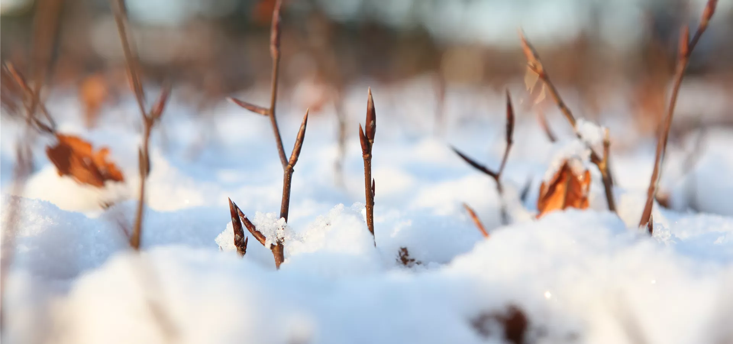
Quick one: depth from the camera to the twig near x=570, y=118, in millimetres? 199 millimeters.
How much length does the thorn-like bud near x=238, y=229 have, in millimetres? 19 millimeters.
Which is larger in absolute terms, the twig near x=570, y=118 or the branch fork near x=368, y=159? The twig.
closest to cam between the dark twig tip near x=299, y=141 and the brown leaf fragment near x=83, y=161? The dark twig tip.
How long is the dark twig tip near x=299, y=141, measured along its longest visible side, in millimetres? 19 millimeters.
